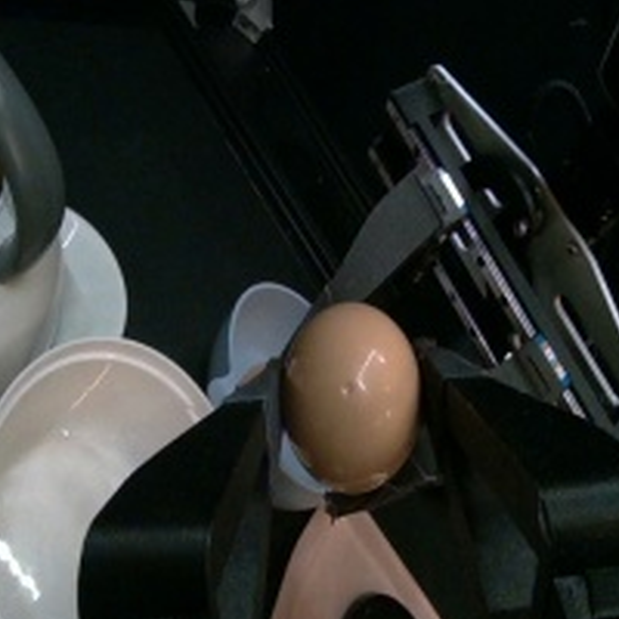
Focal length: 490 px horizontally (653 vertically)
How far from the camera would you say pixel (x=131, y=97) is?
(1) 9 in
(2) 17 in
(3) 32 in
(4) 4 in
(2) 17 in
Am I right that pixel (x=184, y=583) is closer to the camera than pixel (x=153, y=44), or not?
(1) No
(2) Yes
(2) Yes
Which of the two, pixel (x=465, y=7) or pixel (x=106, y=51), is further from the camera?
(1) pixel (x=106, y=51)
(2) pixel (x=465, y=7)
(2) pixel (x=465, y=7)
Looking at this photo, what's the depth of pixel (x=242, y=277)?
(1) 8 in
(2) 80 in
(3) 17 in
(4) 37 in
(3) 17 in
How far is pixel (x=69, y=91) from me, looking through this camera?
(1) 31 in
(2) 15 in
(2) 15 in
